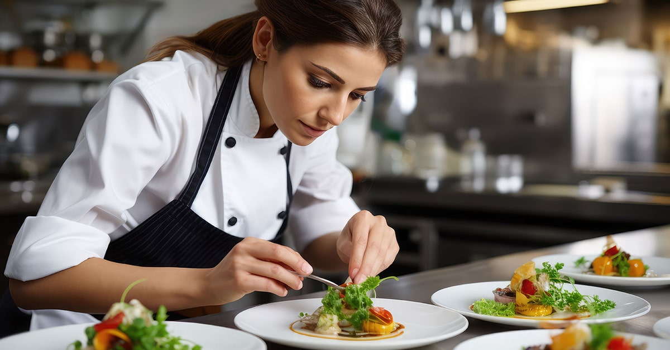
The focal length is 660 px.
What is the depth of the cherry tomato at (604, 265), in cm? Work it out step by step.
Endpoints: (591, 265), (613, 265)
Real size: about 5.0 cm
Size in pixels = 613 - 591 = 22 px
Depth = focal length * real size / size in pixels = 660 * 5.0 / 22 = 150.0 cm
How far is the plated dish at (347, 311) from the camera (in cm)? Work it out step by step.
Endpoints: (292, 329), (395, 321)
Real size: about 17.6 cm
Size in pixels = sqrt((395 - 292)^2 + (329 - 321)^2) = 103 px
Depth = focal length * real size / size in pixels = 660 * 17.6 / 103 = 112.8 cm
